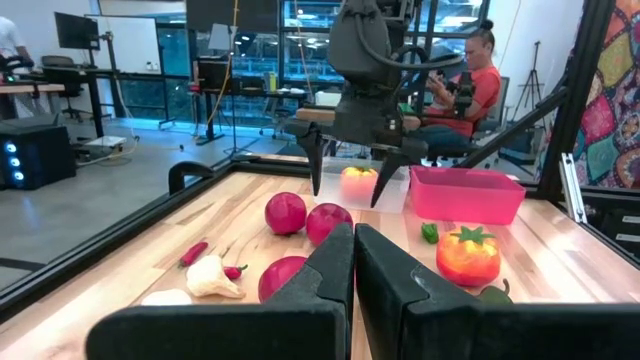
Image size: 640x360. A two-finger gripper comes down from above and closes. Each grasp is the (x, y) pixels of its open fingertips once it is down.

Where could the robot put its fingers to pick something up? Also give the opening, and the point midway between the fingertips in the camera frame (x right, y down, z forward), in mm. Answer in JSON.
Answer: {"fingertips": [[177, 308], [239, 267]], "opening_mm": 89, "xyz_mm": [-126, 116, 366]}

